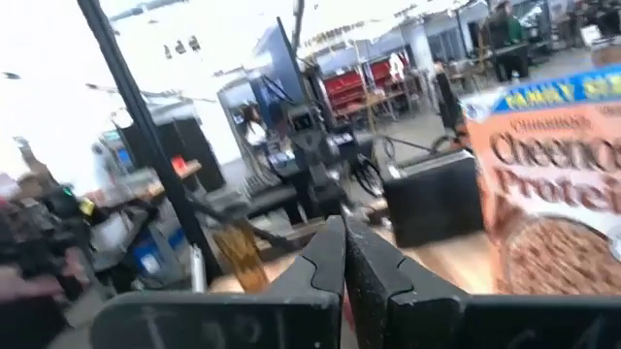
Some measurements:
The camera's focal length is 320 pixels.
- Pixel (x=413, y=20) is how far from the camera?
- About 523.7 centimeters from the camera.
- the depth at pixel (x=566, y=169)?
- Depth: 34.1 centimeters.
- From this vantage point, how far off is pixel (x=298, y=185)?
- Its depth is about 131.8 centimeters.
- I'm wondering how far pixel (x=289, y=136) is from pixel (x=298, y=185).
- About 65.2 centimeters apart.
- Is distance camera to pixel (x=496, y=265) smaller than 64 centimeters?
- yes
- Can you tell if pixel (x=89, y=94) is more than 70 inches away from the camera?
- yes
